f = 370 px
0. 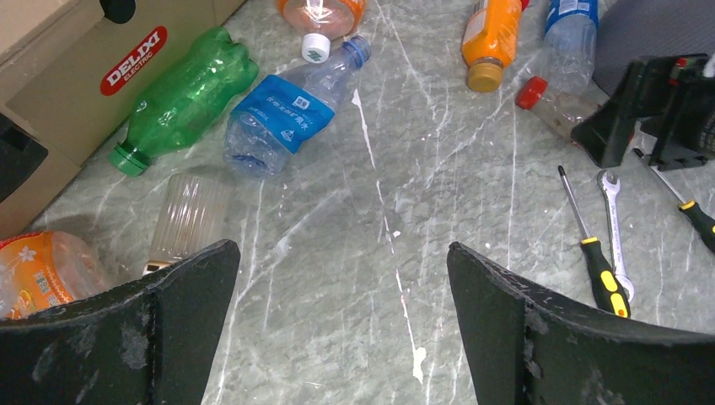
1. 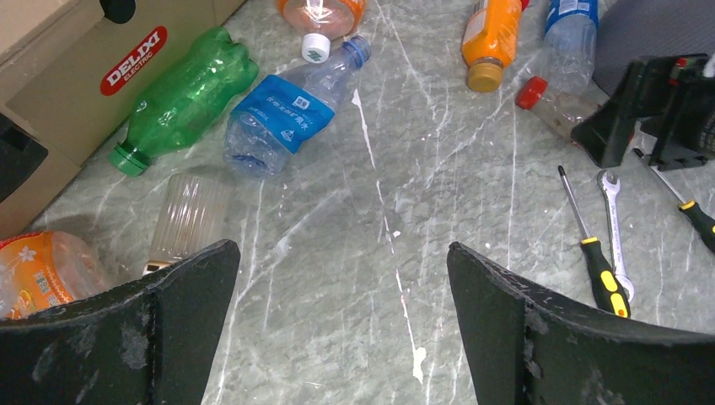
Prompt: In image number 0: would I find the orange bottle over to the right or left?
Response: right

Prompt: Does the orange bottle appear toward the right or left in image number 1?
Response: right

